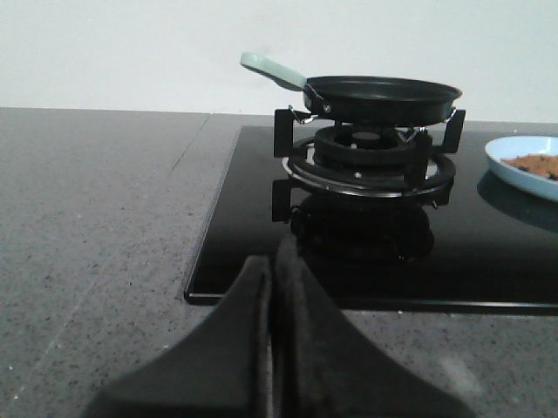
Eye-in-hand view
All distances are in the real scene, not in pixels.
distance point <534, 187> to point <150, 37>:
57.2 centimetres
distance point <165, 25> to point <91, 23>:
11.2 centimetres
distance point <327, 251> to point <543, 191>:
22.1 centimetres
